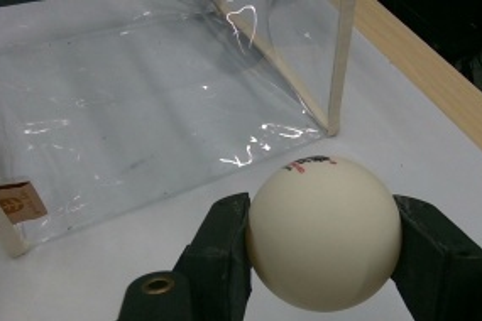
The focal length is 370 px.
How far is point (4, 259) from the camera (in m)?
0.221
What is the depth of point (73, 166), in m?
0.264
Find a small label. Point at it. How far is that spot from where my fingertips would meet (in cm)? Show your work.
Where the fingertips would meet: at (319, 223), depth ≈ 11.2 cm
Small label: at (19, 203), depth ≈ 19.6 cm
Forward = object depth − fingertip depth = 19.6 − 11.2 = 8.4 cm
Right of the fingertips ≈ -15.4 cm
Down from the fingertips ≈ -0.6 cm
Distance = √(forward² + right² + down²) = √(8.4² + (-15.4)² + (-0.6)²) = 17.6 cm
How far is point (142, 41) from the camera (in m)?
0.349
